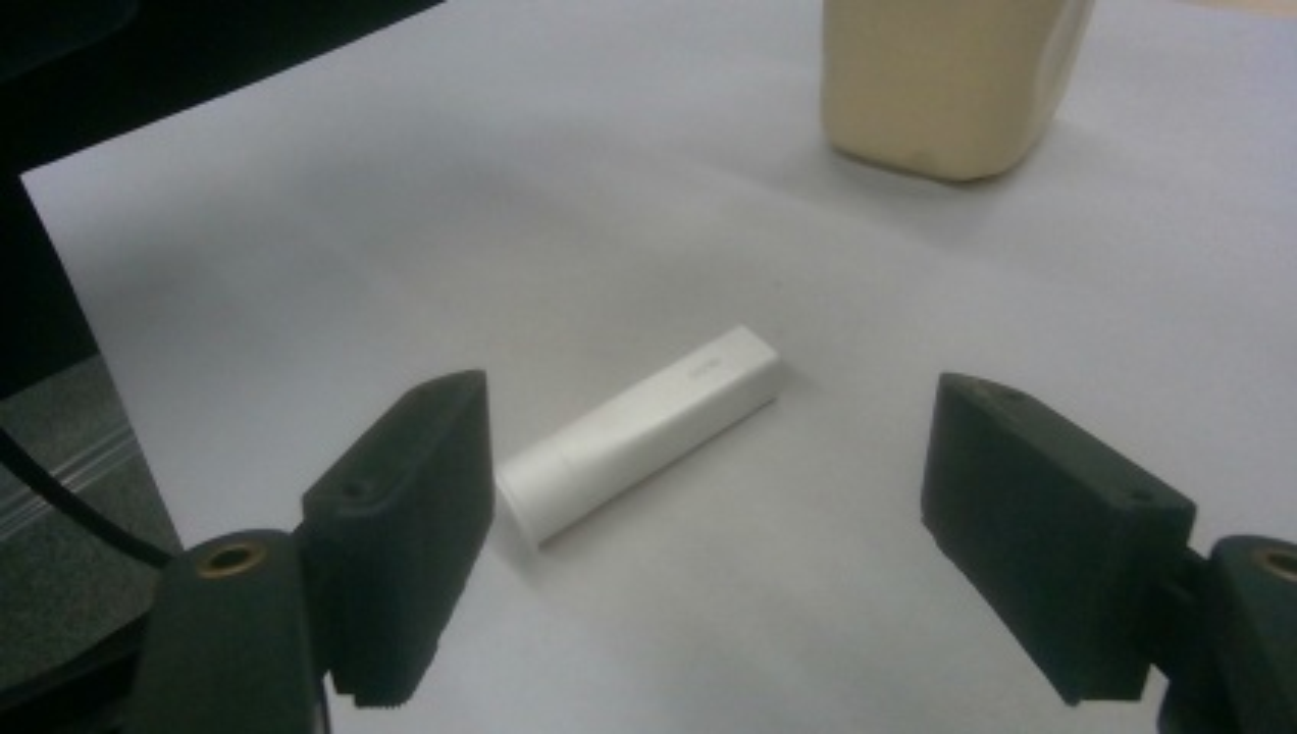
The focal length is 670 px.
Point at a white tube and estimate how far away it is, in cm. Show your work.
Location: (683, 405)
Edge pixels: (512, 509), (769, 349)
Size in pixels = √((769 - 512)² + (509 - 349)²) = 303 px
Actual size ≈ 8.6 cm
Depth = focal length × actual size / size in pixels = 670 × 8.6 / 303 = 19.0 cm
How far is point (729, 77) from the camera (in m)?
0.362
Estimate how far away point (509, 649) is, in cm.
16.8
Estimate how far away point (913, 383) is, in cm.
20.7
